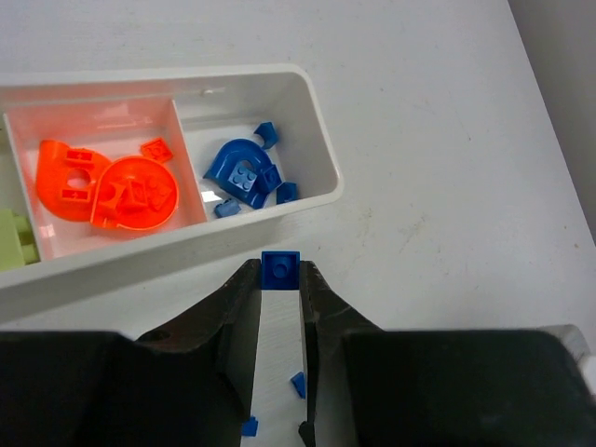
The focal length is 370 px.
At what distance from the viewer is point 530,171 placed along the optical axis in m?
0.45

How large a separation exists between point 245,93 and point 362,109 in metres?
0.14

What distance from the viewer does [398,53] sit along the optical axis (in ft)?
1.26

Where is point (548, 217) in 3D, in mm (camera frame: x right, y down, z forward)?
(305, -14, 444)

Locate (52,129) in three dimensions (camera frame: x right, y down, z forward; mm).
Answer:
(-146, -58, 213)

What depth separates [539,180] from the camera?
45.2 cm

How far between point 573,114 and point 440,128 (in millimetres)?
255

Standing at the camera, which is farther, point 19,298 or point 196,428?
point 19,298

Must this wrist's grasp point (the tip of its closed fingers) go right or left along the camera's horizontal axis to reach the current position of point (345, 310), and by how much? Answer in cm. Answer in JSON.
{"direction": "right", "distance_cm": 1.7}

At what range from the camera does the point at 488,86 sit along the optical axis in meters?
0.44

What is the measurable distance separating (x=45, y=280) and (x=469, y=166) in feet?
1.31

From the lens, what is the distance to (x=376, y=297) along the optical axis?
31.3 centimetres

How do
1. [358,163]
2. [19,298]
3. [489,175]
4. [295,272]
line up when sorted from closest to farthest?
[295,272], [19,298], [358,163], [489,175]

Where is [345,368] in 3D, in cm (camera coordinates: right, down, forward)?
(0.5, 1.5, 3.9)

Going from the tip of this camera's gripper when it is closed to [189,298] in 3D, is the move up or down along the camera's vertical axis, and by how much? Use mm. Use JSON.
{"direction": "down", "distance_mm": 31}

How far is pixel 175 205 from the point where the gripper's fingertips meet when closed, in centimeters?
11.4

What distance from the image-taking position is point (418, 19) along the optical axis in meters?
0.41

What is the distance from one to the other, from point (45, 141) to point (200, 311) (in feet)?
0.64

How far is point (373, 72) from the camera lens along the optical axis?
14.33 inches

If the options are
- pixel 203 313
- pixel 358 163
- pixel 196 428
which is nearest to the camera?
pixel 196 428

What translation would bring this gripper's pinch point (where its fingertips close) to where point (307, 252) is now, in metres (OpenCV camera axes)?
(0.012, 0.003, 0.143)

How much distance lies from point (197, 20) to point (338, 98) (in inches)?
5.33

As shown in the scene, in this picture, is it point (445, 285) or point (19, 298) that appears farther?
point (445, 285)

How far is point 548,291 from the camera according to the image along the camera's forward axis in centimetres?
41.5

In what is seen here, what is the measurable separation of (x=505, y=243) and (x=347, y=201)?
205mm

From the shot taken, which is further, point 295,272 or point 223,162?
point 223,162

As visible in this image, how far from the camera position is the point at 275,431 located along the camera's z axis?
0.835 feet
